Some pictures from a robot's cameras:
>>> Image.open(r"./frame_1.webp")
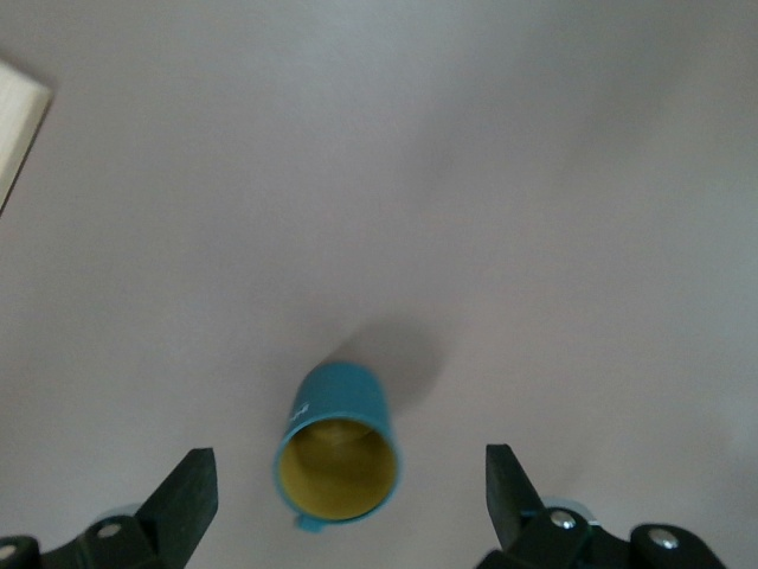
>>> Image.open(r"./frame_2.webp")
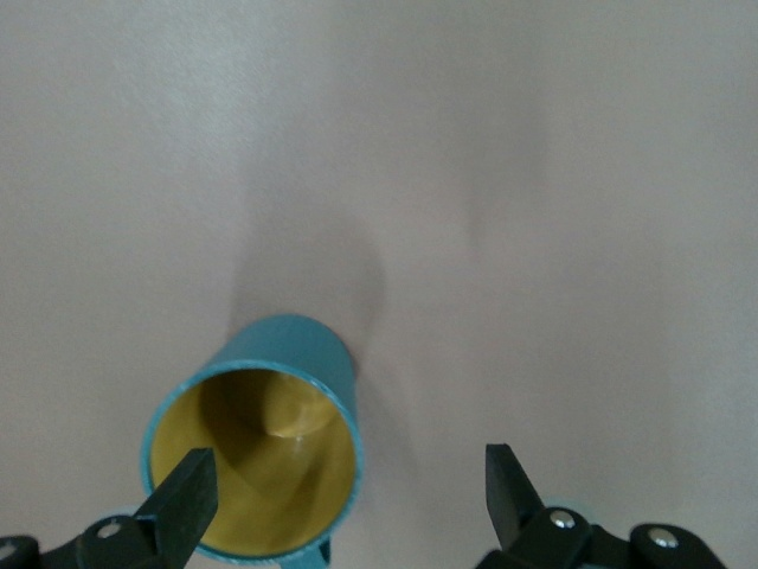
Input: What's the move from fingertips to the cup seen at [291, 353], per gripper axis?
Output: 1.0 inches left, 1.2 inches up, 1.0 inches forward
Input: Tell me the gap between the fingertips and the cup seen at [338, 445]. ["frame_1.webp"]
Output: about 8.9 inches
